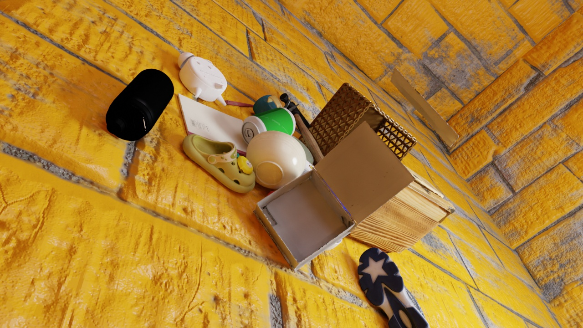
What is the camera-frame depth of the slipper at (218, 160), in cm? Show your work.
Edge pixels: (187, 135), (254, 187)
Physical span across the view ≈ 18.9 cm
Span in the image = sqrt((254 - 187)^2 + (187 - 135)^2) = 85 px
Focal length ≈ 420 px
Depth = focal length * physical span / span in the image = 420 * 18.9 / 85 = 93.4 cm
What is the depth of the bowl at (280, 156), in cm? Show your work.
Edge pixels: (245, 156), (306, 156)
Physical span across the view ≈ 14.5 cm
Span in the image = 306 - 245 = 61 px
Depth = focal length * physical span / span in the image = 420 * 14.5 / 61 = 99.8 cm
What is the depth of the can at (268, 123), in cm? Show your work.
Edge pixels: (241, 130), (295, 119)
Physical span across the view ≈ 14.8 cm
Span in the image = sqrt((295 - 241)^2 + (130 - 119)^2) = 55 px
Depth = focal length * physical span / span in the image = 420 * 14.8 / 55 = 113.0 cm
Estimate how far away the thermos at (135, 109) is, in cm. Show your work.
Edge pixels: (161, 70), (117, 137)
Physical span across the view ≈ 15.8 cm
Span in the image = sqrt((161 - 117)^2 + (137 - 70)^2) = 80 px
Depth = focal length * physical span / span in the image = 420 * 15.8 / 80 = 83.0 cm
